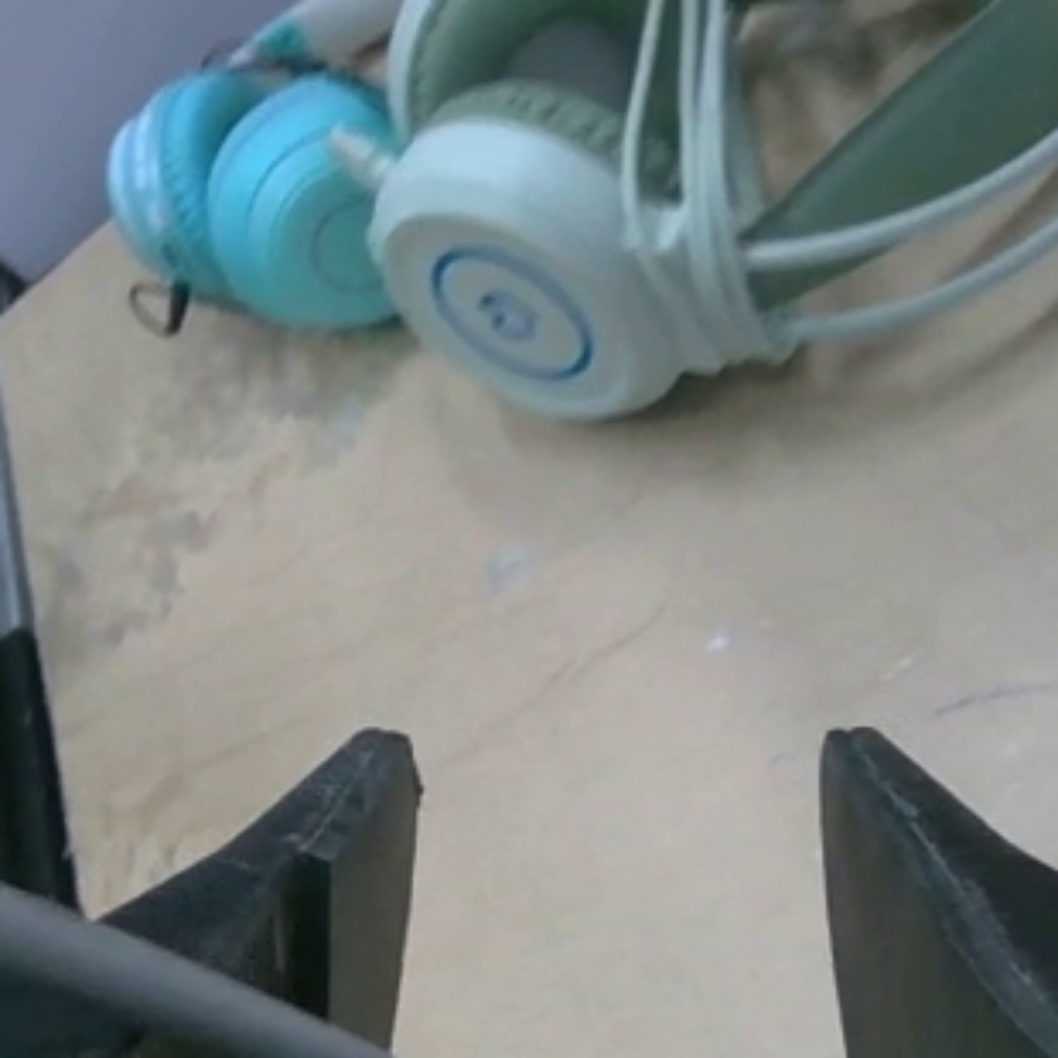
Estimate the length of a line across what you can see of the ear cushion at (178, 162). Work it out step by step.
Real size ~ 7.2 cm
Edge pixels: (162, 273), (192, 78)
Apparent size = sqrt((192 - 162)**2 + (273 - 78)**2) = 197 px
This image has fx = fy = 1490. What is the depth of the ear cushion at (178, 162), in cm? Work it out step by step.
Depth = focal length * real size / apparent size = 1490 * 7.2 / 197 = 54.5 cm
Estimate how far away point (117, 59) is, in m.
0.693
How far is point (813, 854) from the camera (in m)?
0.357
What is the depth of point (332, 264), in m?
0.494
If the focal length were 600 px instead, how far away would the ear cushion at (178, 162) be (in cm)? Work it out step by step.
Depth = focal length * real size / apparent size = 600 * 7.2 / 197 = 21.9 cm
